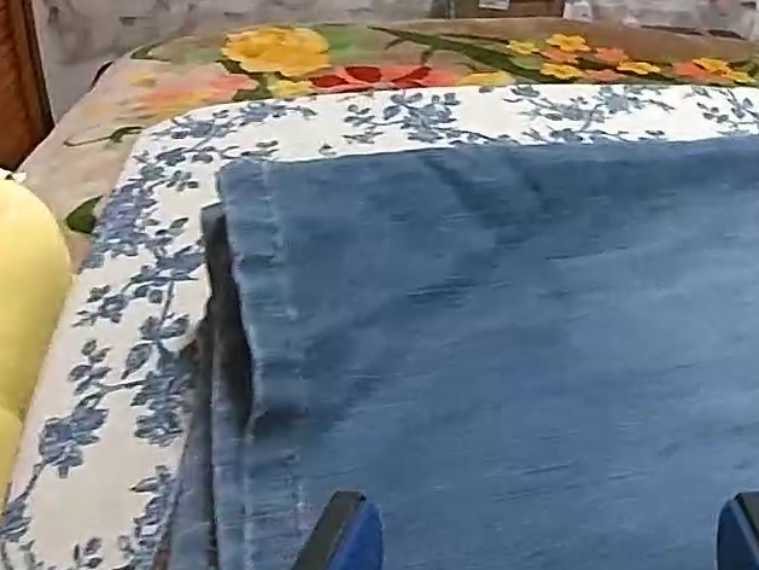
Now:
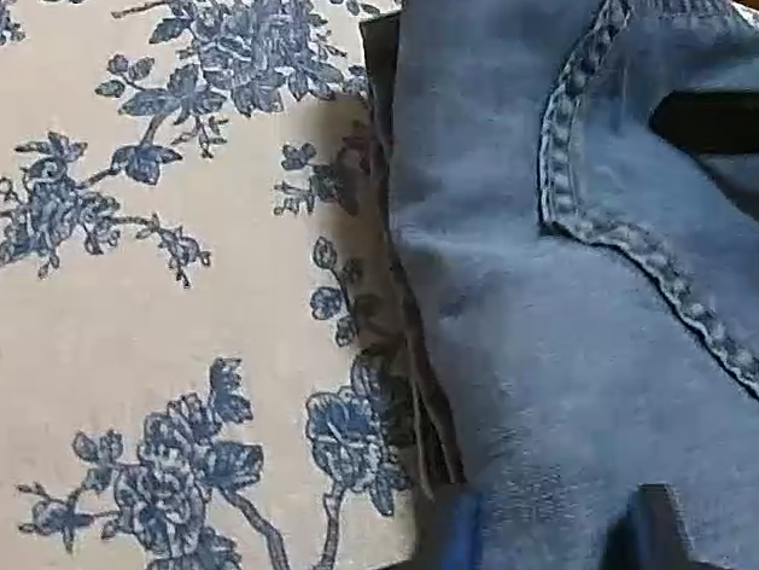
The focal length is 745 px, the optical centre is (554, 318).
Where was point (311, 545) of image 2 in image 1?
hidden
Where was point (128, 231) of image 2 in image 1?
hidden
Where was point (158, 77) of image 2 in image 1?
hidden
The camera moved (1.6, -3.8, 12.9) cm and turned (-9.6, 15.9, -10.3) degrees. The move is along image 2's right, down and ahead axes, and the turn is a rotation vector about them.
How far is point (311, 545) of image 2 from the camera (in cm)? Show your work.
Same point in image 1: hidden, so can't triangulate
Estimated depth ≈ 12.6 cm
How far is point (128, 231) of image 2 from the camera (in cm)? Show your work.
Same point in image 1: hidden, so can't triangulate
Estimated depth ≈ 15.0 cm
